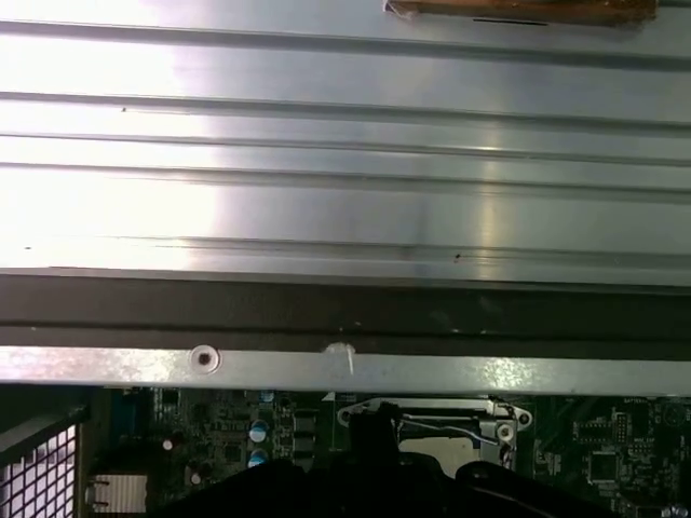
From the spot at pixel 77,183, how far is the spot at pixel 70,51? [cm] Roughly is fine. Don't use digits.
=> seven centimetres
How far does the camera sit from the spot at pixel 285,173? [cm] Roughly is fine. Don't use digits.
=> twenty-four centimetres
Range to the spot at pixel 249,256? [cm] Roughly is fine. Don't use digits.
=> twenty-five centimetres
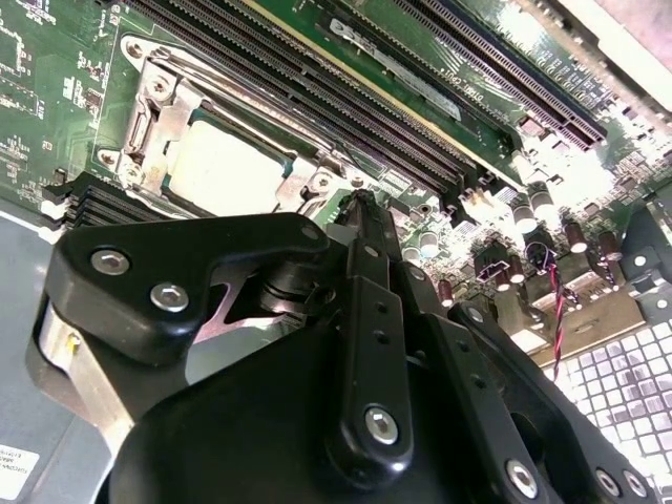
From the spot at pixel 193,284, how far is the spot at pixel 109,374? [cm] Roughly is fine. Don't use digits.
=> two centimetres
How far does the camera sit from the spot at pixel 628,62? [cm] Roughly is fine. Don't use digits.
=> six centimetres
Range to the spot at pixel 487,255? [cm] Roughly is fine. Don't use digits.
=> nineteen centimetres
